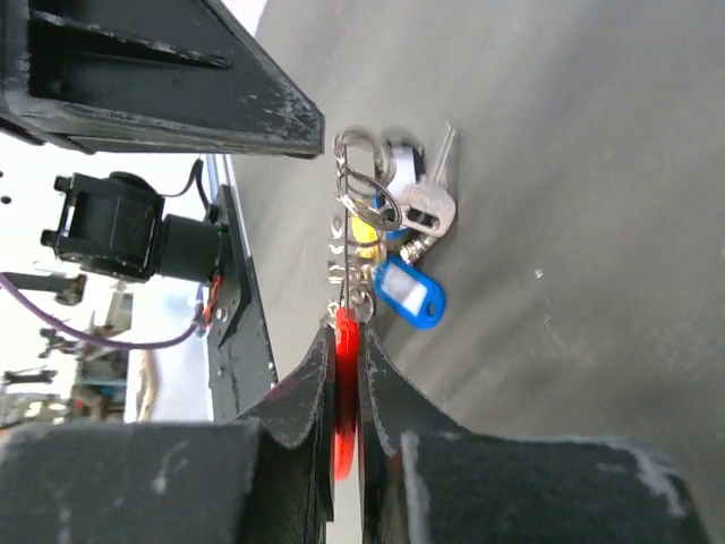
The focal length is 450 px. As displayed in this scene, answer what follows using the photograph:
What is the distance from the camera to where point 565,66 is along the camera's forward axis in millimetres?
159

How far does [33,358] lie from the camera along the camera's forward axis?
255.9 cm

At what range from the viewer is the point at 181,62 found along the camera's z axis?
12.7cm

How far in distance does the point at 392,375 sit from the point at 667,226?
0.289 ft

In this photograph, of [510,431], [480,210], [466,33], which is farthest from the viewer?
[466,33]

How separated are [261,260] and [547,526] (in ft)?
1.236

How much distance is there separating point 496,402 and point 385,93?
7.44 inches

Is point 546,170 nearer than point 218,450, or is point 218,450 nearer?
point 218,450

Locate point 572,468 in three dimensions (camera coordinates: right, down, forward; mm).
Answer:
(15, 14, 32)

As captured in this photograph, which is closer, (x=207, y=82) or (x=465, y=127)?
(x=207, y=82)

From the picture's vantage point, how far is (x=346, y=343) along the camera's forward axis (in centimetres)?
12.0

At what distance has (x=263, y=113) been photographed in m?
0.134

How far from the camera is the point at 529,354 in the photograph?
0.492 ft

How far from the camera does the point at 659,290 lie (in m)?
0.120

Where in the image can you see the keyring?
(361, 169)

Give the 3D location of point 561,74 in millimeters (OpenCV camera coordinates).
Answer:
(72, -73, 160)

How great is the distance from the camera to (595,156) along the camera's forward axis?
5.63 inches

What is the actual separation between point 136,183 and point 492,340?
14.12 inches
